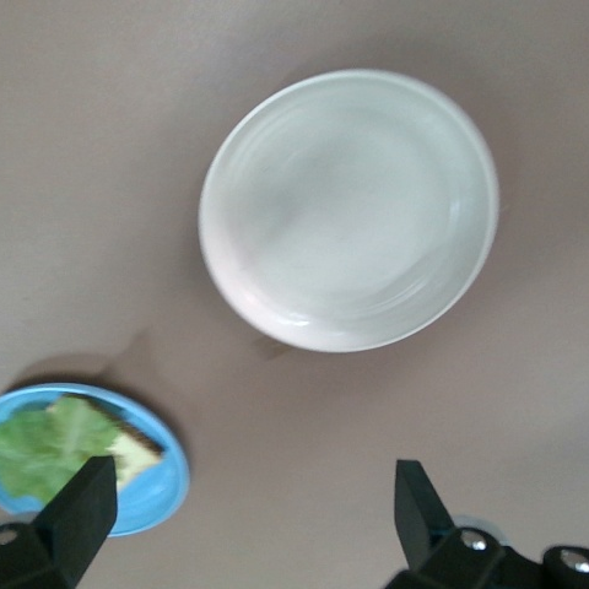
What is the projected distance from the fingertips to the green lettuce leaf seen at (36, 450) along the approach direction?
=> 24.3 cm
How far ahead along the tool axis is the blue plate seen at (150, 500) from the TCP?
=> 29.6 cm
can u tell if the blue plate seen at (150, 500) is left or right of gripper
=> left
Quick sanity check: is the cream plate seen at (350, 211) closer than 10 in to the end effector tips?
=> yes
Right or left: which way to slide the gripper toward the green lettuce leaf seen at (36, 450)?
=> left
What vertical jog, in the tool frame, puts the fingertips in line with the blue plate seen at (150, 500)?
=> 18.2 cm down
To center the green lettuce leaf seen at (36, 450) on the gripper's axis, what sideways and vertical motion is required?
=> 21.2 cm to the left and 10.5 cm down
